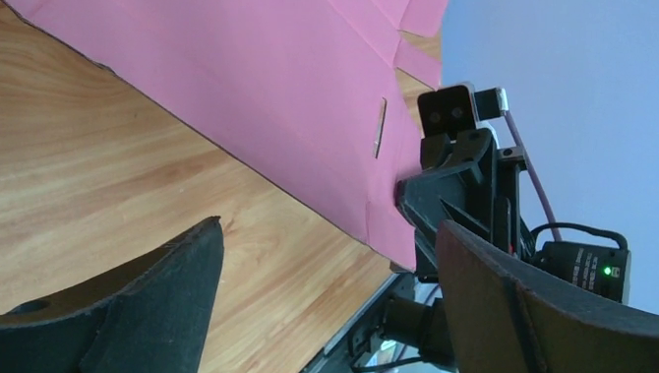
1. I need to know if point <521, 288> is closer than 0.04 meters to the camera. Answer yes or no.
no
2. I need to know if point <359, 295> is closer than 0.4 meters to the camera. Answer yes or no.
no
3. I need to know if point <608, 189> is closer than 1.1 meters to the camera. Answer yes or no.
yes
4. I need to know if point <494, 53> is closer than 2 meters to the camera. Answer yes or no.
yes
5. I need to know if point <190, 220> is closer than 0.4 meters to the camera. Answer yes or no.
yes
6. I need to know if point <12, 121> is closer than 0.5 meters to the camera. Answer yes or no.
yes
